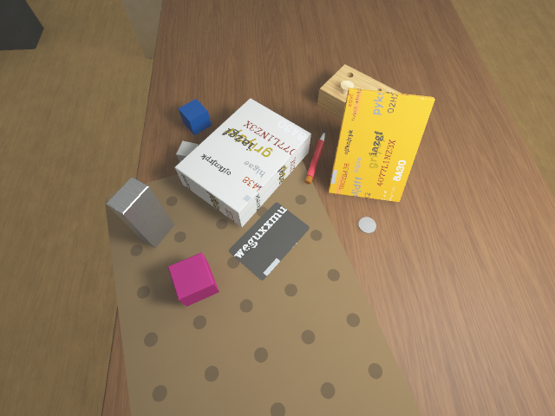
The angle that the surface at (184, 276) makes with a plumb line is 90°.
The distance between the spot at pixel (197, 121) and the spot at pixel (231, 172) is 11.2 centimetres.
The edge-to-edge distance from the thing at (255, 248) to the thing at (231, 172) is 0.8 centimetres.
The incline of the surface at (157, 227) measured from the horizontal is 90°.
